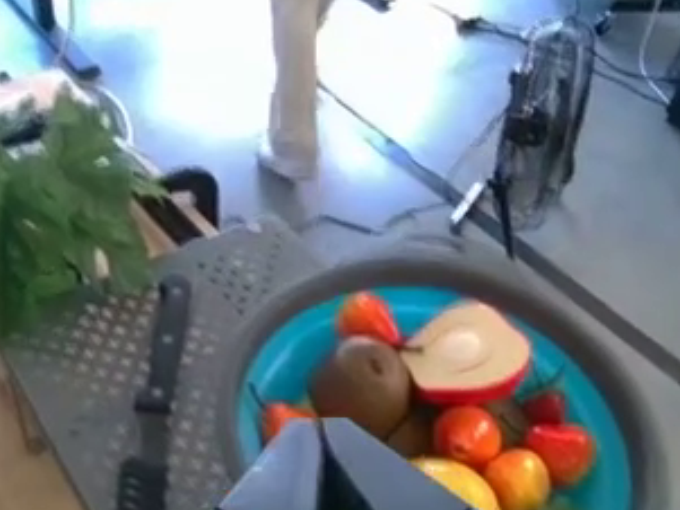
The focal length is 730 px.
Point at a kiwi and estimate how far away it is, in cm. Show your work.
Pixel: (362, 375)
Edges: (320, 366), (410, 401)
Size in pixels = sqrt((410 - 320)^2 + (401 - 366)^2) = 97 px
Real size ≈ 4.6 cm
Distance = focal length * real size / size in pixels = 730 * 4.6 / 97 = 34.6 cm
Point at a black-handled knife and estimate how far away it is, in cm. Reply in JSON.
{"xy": [145, 465], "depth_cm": 37.9}
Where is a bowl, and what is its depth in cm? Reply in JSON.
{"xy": [421, 280], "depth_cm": 39.3}
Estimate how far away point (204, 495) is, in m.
0.375
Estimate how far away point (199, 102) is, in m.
2.458
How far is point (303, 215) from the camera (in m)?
2.098
